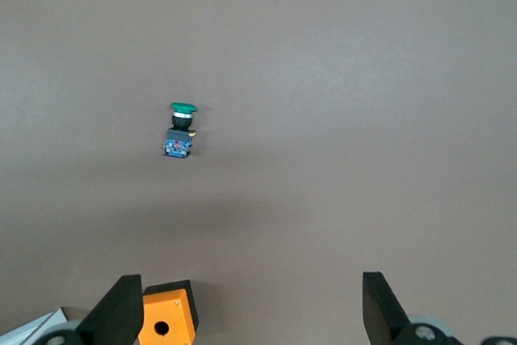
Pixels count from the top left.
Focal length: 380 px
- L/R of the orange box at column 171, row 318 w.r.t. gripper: Left
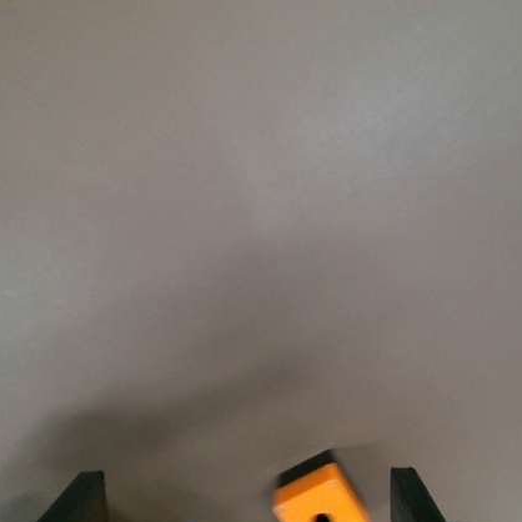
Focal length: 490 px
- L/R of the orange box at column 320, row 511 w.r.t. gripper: Right
